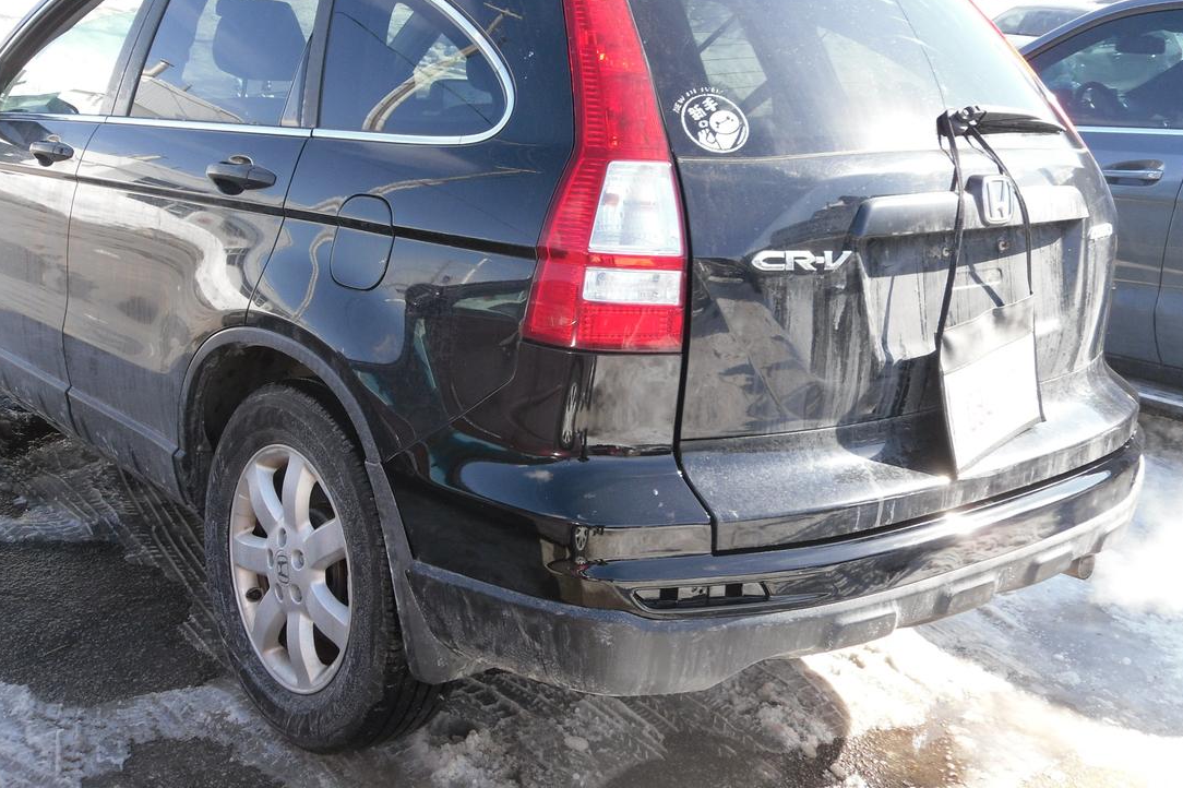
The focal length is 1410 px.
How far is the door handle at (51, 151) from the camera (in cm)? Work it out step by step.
Opposite edges: (33, 157), (70, 145)
Real span ≈ 9.4 cm
Apparent span = sqrt((70 - 33)^2 + (157 - 145)^2) = 39 px
Depth = focal length * real span / apparent span = 1410 * 9.4 / 39 = 339.8 cm
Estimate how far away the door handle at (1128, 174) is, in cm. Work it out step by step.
Opposite edges: (1103, 175), (1163, 171)
Real span ≈ 18.5 cm
Apparent span = sqrt((1163 - 1103)^2 + (175 - 171)^2) = 60 px
Depth = focal length * real span / apparent span = 1410 * 18.5 / 60 = 434.8 cm
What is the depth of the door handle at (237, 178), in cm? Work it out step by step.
Opposite edges: (214, 185), (273, 172)
Real span ≈ 11.6 cm
Apparent span = sqrt((273 - 214)^2 + (185 - 172)^2) = 60 px
Depth = focal length * real span / apparent span = 1410 * 11.6 / 60 = 272.6 cm
